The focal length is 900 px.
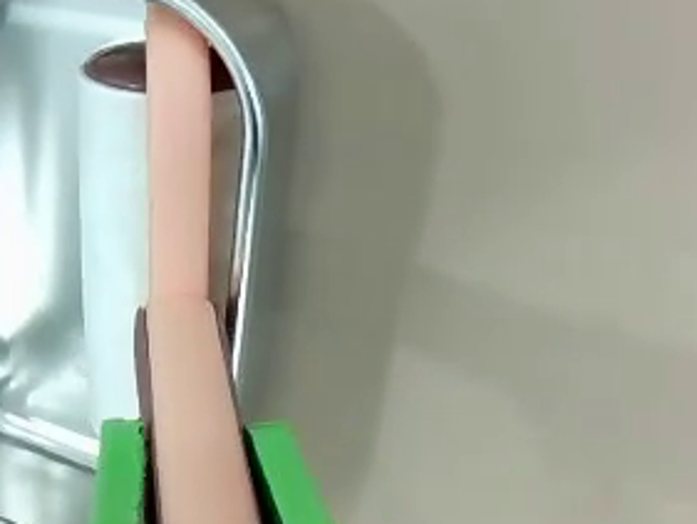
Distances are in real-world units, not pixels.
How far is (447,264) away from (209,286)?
0.08 metres

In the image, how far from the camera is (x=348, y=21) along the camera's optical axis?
0.704 ft

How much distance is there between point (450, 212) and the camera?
0.23m

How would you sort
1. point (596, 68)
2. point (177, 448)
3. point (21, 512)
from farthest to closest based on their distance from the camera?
point (21, 512) > point (596, 68) > point (177, 448)

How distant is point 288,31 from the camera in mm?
220

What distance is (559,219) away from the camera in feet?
0.73

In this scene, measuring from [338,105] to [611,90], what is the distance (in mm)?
68

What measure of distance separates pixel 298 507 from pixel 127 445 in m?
0.03

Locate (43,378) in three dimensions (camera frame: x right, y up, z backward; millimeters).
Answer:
(-102, -40, -289)

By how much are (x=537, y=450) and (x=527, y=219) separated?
0.07 meters

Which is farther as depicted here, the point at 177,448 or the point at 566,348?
the point at 566,348

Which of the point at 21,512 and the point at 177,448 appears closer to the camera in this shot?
the point at 177,448

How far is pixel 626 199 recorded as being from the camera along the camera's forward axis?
0.21m

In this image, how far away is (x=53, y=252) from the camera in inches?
10.49

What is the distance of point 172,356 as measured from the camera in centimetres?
14.9

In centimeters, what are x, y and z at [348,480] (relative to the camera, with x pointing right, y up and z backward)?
(0.1, -6.7, -27.2)

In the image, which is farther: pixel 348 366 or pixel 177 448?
pixel 348 366

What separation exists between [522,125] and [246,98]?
0.08m

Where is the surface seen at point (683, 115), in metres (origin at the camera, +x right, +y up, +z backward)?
(0.080, 0.034, -0.203)

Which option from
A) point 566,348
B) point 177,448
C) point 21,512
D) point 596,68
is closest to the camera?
point 177,448

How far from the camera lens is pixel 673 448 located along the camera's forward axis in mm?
239

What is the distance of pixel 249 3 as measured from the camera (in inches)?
8.02

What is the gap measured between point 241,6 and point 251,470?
0.11 metres
